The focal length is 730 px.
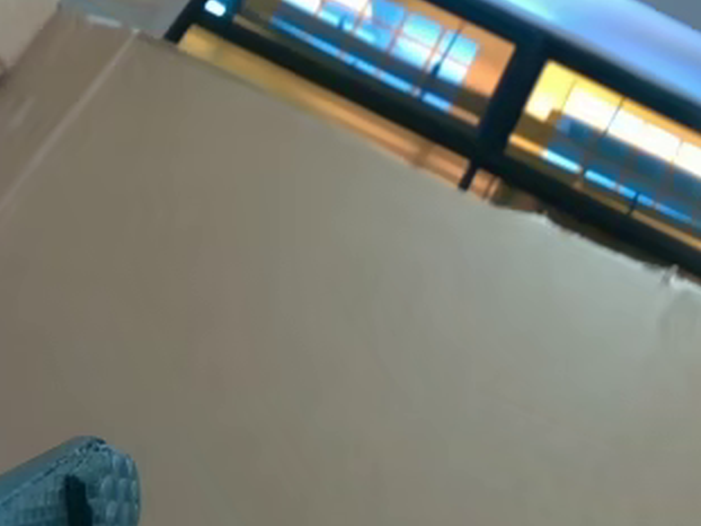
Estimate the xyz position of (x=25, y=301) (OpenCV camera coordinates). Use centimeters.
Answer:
(-30.9, 3.5, 77.8)

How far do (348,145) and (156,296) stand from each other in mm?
248

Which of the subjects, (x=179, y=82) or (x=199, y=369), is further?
(x=179, y=82)

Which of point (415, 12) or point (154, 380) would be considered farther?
point (415, 12)

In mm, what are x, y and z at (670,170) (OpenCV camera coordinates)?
(1448, -417, 3114)

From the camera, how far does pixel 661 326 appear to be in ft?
2.357

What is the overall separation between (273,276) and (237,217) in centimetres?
7.6

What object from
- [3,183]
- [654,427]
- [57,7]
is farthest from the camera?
[57,7]

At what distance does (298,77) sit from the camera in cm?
325.6

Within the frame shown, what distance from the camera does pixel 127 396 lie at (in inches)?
29.04

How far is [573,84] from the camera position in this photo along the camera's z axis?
3.218m

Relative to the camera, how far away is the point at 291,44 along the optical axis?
3.284 m

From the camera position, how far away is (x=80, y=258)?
0.788m

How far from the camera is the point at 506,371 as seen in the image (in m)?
0.716

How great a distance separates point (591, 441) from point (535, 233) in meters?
0.217

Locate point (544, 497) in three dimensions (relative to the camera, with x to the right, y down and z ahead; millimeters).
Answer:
(184, 221, 681)

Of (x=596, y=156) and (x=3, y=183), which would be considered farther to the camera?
(x=596, y=156)

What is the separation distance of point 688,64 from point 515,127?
0.795m

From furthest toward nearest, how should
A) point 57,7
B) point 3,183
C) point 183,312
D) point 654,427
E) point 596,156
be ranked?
point 596,156
point 57,7
point 3,183
point 183,312
point 654,427

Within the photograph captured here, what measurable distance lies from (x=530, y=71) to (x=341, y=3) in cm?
91.0

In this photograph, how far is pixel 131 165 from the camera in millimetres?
816

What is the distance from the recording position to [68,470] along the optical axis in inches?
3.66

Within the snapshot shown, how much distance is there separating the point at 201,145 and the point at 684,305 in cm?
54.1
